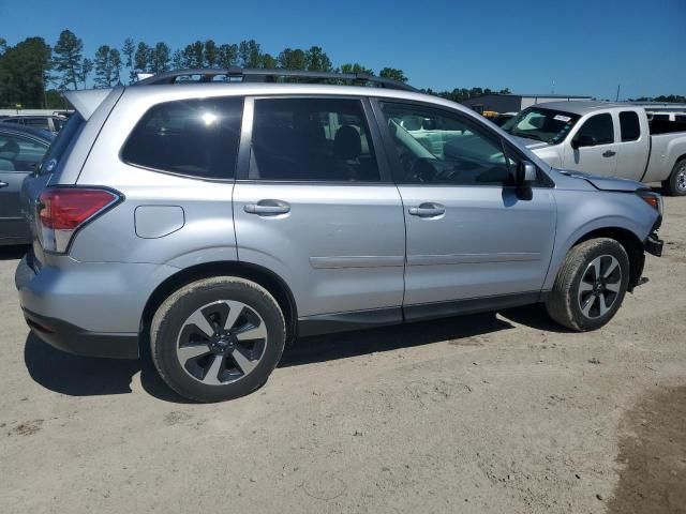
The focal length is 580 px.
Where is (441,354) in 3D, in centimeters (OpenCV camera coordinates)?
(70, 70, 409)

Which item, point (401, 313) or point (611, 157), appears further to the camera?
point (611, 157)

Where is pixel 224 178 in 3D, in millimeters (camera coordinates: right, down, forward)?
(-655, -436, 3182)

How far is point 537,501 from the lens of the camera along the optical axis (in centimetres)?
256

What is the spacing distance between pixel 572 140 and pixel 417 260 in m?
6.37

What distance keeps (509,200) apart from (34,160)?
5370mm

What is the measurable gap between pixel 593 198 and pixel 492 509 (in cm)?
261

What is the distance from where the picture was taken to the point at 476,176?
3947 mm

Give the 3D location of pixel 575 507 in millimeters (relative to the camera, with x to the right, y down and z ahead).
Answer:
(1019, 1099, 2527)

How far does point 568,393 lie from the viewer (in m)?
3.54

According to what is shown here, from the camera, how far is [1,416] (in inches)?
127

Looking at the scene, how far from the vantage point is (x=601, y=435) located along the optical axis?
308 centimetres

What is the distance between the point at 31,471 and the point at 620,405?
3200 mm

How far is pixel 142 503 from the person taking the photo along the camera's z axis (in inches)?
99.8

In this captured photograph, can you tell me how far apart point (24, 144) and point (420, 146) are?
4927mm

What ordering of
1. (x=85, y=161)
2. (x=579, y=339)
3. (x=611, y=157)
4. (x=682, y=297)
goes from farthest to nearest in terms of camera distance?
(x=611, y=157) → (x=682, y=297) → (x=579, y=339) → (x=85, y=161)

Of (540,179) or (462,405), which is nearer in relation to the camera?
(462,405)

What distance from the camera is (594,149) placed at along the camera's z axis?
30.4ft

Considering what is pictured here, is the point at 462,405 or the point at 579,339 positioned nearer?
the point at 462,405

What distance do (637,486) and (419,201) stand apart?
1.91 metres

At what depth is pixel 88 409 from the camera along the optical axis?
3320 mm

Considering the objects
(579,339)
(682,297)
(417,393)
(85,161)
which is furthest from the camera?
(682,297)

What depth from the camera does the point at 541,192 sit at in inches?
159
